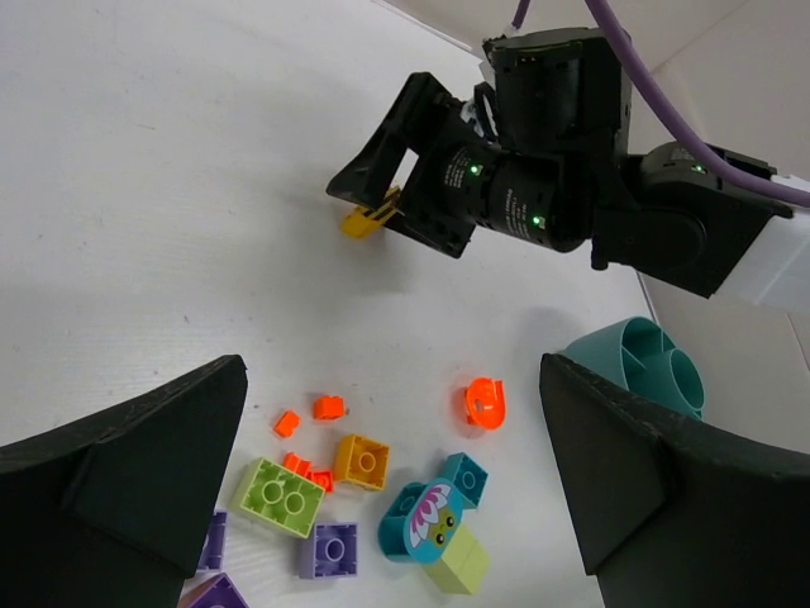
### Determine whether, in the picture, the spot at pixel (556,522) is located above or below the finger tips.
below

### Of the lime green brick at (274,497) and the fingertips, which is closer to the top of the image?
the fingertips

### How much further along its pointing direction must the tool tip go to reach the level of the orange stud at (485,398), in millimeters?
137 millimeters

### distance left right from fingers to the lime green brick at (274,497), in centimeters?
left 7.6 centimeters

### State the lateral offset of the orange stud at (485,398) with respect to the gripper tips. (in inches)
right 3.0 inches

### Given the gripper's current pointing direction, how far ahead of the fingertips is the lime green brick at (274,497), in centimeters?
2.0 centimeters

